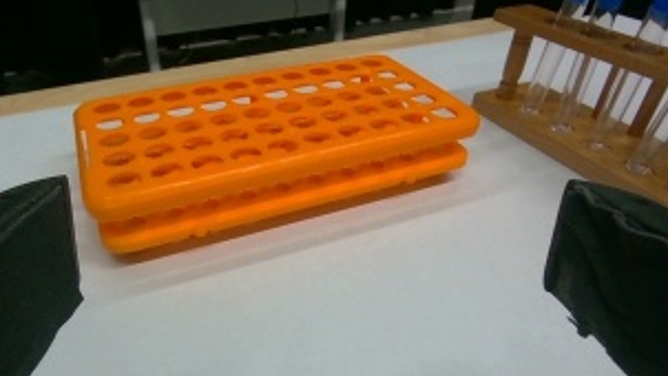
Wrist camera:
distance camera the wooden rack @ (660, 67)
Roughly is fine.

27 cm

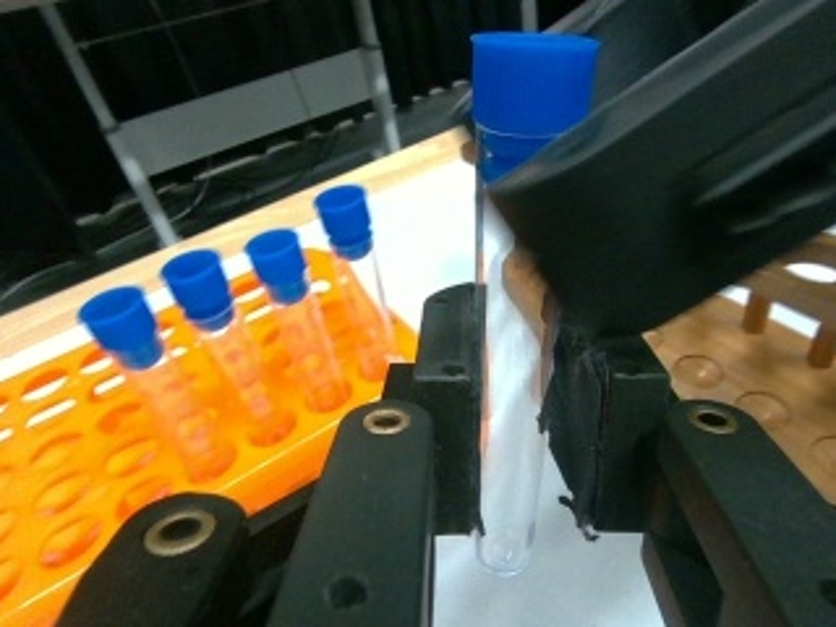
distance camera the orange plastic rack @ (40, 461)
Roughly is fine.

20 cm

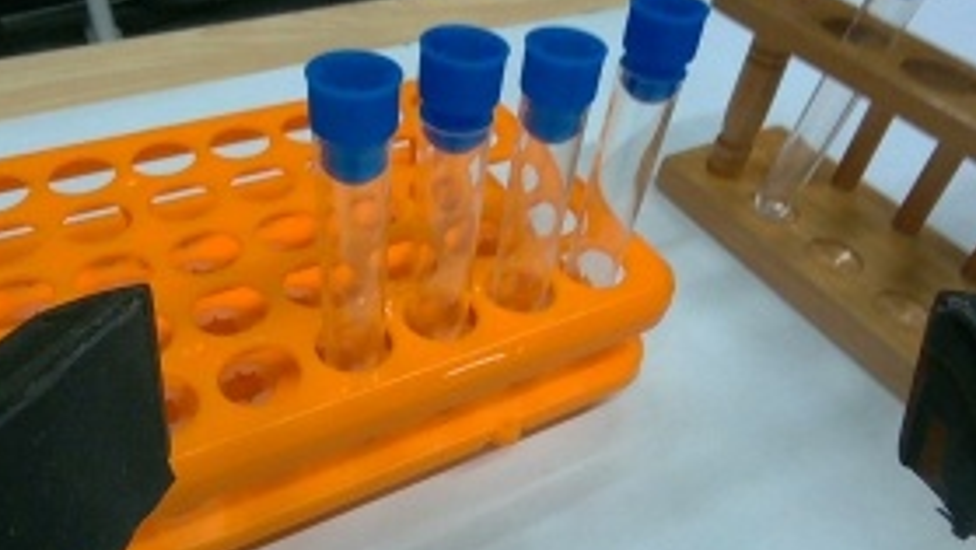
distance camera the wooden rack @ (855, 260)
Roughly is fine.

27 cm

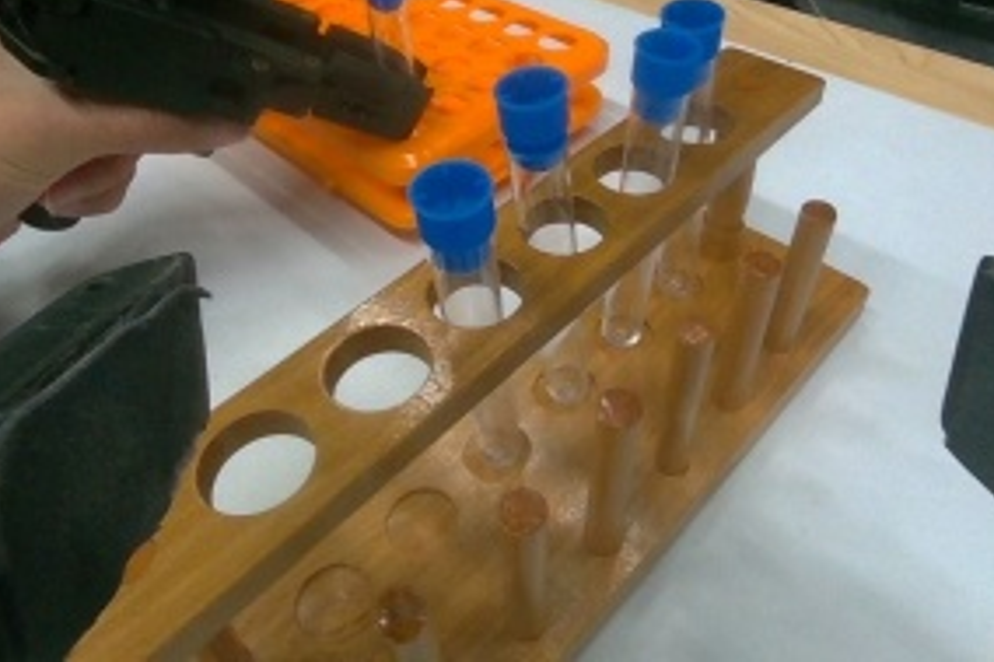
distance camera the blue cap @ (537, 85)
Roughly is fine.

17 cm

